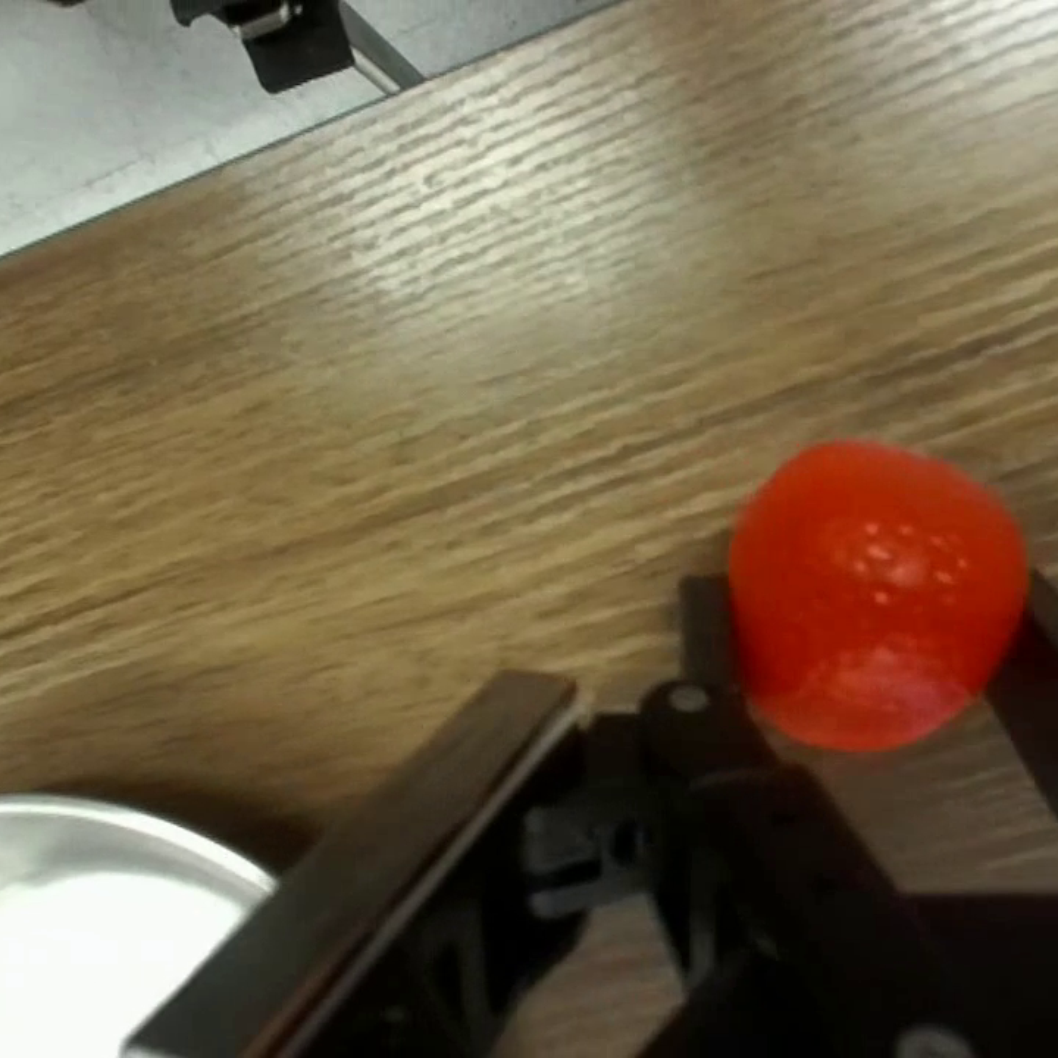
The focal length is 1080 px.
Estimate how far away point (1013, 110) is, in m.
0.17
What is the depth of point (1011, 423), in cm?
17.5
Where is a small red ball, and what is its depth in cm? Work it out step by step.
Position in the image: (877, 595)
Endpoints: (879, 444), (879, 750)
Apparent size = 750 - 444 = 306 px
Actual size: about 4.4 cm
Distance = focal length * actual size / apparent size = 1080 * 4.4 / 306 = 15.5 cm
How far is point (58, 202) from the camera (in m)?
0.89
